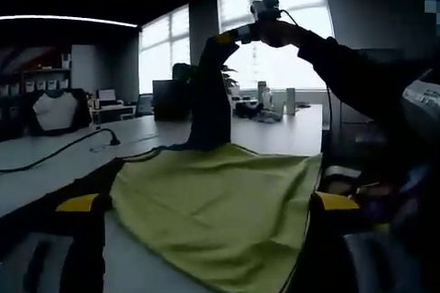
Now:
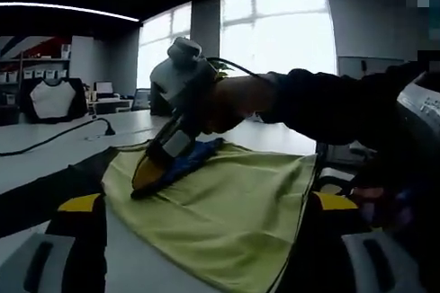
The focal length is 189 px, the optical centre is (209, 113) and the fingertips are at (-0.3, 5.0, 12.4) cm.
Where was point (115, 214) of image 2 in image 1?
[124, 227]
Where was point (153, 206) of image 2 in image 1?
[161, 217]
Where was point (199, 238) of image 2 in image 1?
[208, 249]
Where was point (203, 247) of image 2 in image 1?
[213, 258]
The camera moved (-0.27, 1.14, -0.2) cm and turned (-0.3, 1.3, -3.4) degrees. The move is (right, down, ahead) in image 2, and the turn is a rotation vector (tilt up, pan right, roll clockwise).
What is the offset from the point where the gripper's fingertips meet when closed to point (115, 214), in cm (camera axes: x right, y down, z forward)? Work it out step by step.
Same point in image 1: (124, 227)
Lens distortion: too large to triangulate
Depth ≈ 18.4 cm
Right of the camera ≈ -11.4 cm
Down from the camera ≈ 12.3 cm
Offset = (right, down, depth) - fingertips = (-11.4, 12.3, 18.4) - (-0.3, 5.0, 12.4) = (-11.1, 7.3, 6.0) cm
Between the fingers? no
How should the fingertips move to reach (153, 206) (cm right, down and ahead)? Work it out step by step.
Same point in image 1: (161, 217)
Lens distortion: too large to triangulate
Depth ≈ 21.2 cm
Right of the camera ≈ -7.2 cm
Down from the camera ≈ 11.9 cm
Offset = (right, down, depth) - fingertips = (-7.2, 11.9, 21.2) - (-0.3, 5.0, 12.4) = (-6.9, 6.9, 8.8) cm
Between the fingers? no
